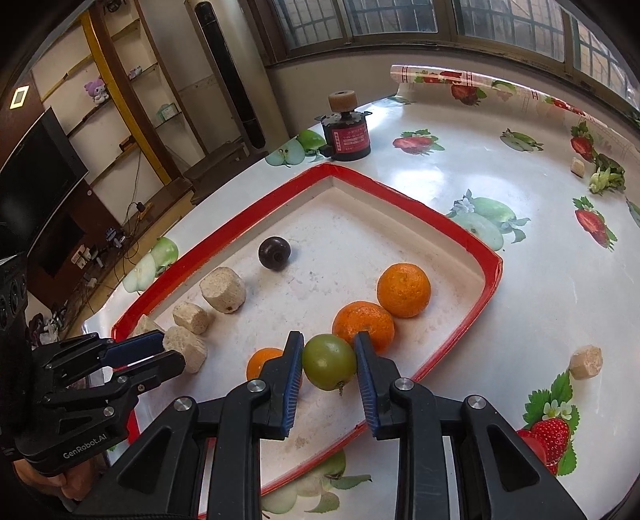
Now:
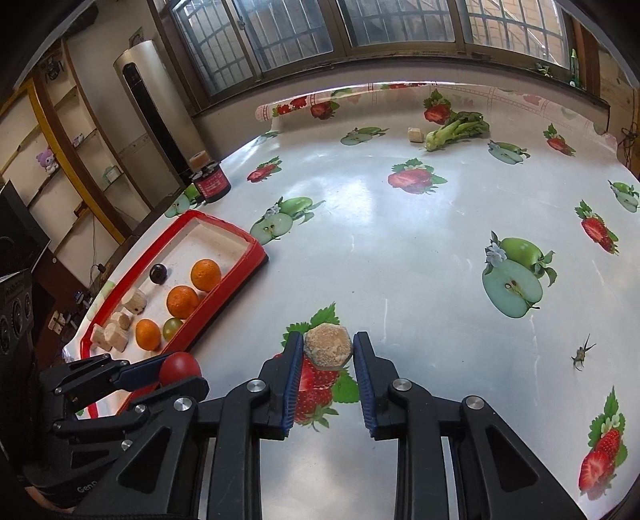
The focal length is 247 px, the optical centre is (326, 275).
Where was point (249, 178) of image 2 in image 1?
[396, 145]
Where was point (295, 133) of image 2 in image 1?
[433, 108]
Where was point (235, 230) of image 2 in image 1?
[442, 224]
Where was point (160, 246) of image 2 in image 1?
[269, 208]
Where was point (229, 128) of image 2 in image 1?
[305, 86]
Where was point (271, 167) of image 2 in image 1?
[425, 141]
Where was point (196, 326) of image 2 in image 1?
hidden
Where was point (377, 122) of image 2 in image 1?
[527, 131]
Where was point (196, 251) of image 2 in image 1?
[351, 232]
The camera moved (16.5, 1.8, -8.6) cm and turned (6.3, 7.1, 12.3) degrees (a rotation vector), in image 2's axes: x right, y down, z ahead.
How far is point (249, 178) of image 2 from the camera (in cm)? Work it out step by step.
Same point in image 1: (396, 145)
Lens distortion: too large to triangulate
Depth ≈ 41.5 cm
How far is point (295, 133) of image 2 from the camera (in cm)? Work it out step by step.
Same point in image 1: (433, 108)
Lens distortion: too large to triangulate
Depth ≈ 51.3 cm
